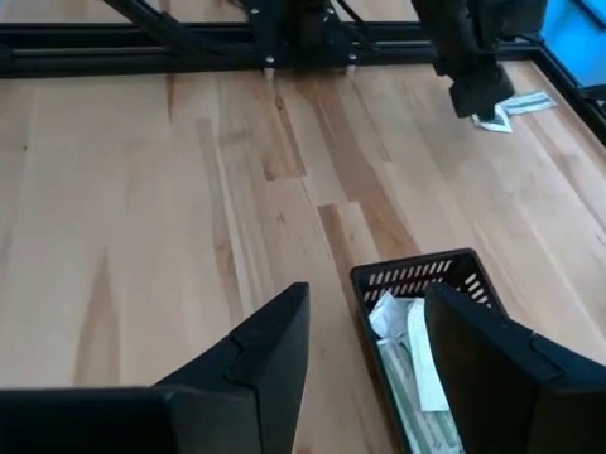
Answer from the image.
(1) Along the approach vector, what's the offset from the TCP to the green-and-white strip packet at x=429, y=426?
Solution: About 12.6 centimeters
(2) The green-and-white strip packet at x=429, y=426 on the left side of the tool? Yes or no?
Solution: No
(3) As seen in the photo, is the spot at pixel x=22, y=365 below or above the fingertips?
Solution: Below
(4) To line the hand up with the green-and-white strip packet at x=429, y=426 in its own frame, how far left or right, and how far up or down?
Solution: 5.7 centimeters to the right and 18.0 centimeters down
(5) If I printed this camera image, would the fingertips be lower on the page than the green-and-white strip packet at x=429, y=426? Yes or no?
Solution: No
